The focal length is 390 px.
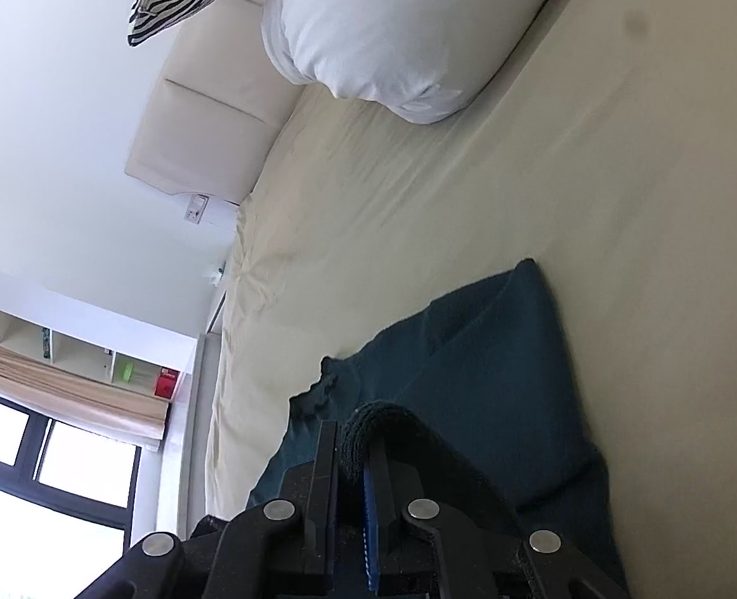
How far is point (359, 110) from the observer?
770 millimetres

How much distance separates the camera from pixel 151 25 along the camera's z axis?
1.240 feet

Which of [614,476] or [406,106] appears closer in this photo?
[614,476]

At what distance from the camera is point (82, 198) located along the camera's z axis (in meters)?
1.685

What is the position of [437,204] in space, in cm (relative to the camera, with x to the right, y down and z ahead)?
(7.2, -10.0, 40.1)

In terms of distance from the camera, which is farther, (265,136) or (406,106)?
(265,136)

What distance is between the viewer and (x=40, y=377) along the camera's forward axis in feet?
6.150

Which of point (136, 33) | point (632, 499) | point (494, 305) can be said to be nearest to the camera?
point (632, 499)

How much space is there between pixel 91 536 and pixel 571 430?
273.3 cm

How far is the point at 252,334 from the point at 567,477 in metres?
0.754

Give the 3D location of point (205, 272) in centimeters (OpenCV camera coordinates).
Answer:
(-94.8, -17.1, 216.3)

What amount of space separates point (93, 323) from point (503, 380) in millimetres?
2262

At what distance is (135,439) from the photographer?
2162mm

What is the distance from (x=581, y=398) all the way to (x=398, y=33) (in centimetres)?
34.8

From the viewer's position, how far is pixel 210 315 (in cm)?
199.6

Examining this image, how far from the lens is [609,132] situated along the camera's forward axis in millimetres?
236

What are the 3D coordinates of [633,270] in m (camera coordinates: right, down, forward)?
(0.159, -0.021, 0.199)

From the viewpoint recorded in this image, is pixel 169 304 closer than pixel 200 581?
No

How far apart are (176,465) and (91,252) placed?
4.229 feet

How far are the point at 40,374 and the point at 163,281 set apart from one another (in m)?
1.140

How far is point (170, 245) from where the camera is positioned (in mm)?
2051

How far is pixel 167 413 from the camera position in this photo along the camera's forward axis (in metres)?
2.310

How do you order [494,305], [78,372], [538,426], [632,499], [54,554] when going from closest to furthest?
[632,499], [538,426], [494,305], [54,554], [78,372]
